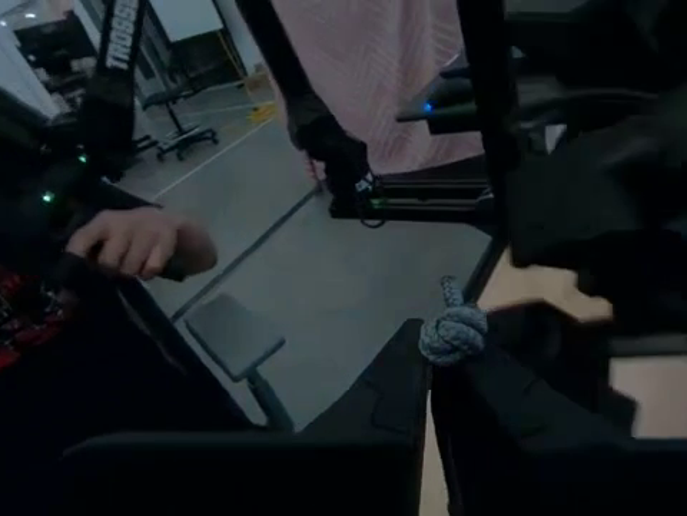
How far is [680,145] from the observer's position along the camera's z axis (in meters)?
0.135

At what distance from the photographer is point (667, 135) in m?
0.138

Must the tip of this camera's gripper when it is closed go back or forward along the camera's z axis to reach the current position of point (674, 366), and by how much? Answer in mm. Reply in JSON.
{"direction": "forward", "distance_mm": 215}

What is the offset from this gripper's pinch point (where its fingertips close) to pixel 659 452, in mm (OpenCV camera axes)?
(3, -5, -75)

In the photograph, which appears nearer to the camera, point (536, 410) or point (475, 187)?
point (536, 410)

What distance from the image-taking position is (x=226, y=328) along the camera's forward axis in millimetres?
774

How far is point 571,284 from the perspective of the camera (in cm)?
42.8

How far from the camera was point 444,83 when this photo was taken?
948 millimetres

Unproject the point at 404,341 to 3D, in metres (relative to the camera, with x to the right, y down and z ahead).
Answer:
(0.012, 0.016, 0.090)

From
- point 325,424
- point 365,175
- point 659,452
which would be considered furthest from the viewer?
point 365,175

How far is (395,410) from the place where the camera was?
0.063m

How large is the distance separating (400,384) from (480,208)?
1.702 ft

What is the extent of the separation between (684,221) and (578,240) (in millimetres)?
36

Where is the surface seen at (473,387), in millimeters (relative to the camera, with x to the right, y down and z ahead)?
(20, 20, 71)

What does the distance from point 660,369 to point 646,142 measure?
0.851ft

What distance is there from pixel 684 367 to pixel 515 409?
0.348 m

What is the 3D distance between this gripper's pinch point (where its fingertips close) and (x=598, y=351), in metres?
0.113

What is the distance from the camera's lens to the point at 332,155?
2.124 ft

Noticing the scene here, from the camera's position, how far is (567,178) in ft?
0.539

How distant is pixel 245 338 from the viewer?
2.416ft

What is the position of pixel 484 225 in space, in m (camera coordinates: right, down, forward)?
(0.173, -0.039, 0.559)

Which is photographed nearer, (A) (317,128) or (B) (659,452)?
(B) (659,452)

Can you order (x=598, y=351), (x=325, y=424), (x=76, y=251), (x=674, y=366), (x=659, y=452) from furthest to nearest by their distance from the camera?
(x=76, y=251) → (x=674, y=366) → (x=598, y=351) → (x=325, y=424) → (x=659, y=452)

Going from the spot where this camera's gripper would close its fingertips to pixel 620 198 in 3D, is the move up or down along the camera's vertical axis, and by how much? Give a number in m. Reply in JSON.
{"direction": "up", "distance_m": 0.039}

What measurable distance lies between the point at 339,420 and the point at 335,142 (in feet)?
1.968

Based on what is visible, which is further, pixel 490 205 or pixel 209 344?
pixel 209 344

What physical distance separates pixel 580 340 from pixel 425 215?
0.442 metres
